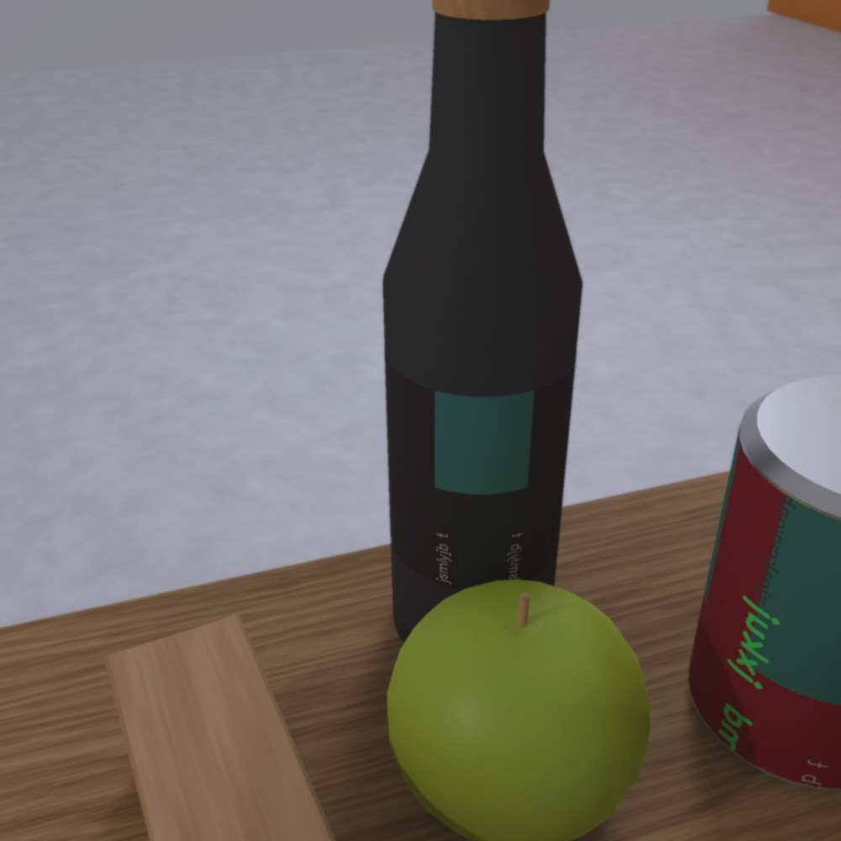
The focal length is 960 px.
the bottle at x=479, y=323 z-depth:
0.3 m.
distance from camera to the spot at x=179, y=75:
3.9 m.
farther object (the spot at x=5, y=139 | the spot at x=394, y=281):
The spot at x=5, y=139.
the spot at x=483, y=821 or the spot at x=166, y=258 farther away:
The spot at x=166, y=258.
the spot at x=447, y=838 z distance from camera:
0.3 m.
